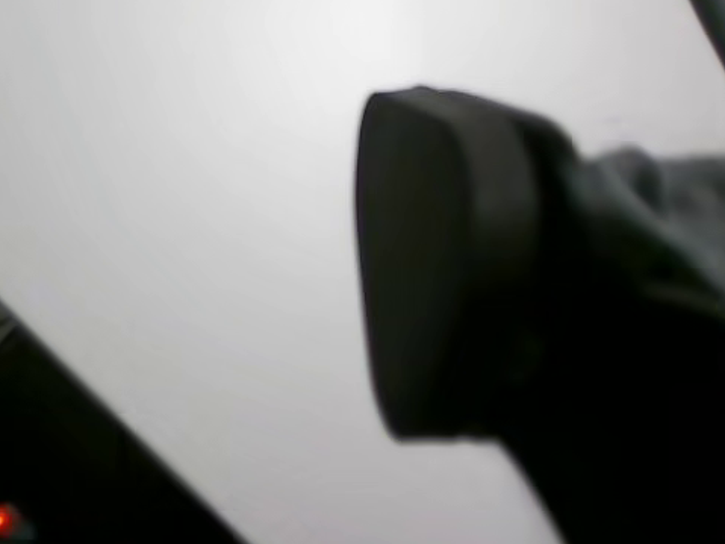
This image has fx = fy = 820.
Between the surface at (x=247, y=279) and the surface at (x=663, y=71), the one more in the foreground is the surface at (x=247, y=279).
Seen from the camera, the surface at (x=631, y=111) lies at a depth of twenty-seven centimetres.
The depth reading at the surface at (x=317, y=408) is twenty-two centimetres.
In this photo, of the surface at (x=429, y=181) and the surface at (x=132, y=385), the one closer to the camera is the surface at (x=429, y=181).
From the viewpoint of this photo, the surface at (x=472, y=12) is twenty-five centimetres away.
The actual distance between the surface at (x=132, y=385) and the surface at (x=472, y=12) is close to fifteen centimetres.
